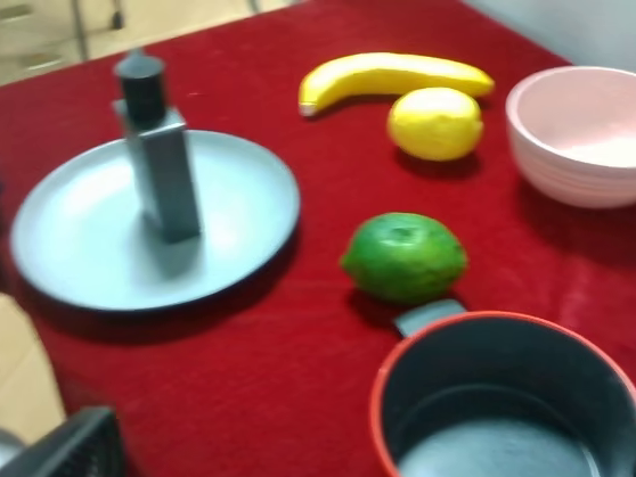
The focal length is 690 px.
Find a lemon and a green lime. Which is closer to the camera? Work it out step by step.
Lemon: at (435, 121), depth ≈ 60.5 cm
Green lime: at (405, 256), depth ≈ 47.4 cm
Compare the depths: 47.4 < 60.5
Closer: green lime
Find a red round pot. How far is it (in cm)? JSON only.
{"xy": [507, 437], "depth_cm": 42.5}
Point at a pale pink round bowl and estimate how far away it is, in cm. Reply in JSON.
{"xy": [598, 130], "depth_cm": 63.8}
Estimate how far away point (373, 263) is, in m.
0.480
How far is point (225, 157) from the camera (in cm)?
62.2
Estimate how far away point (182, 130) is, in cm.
48.0
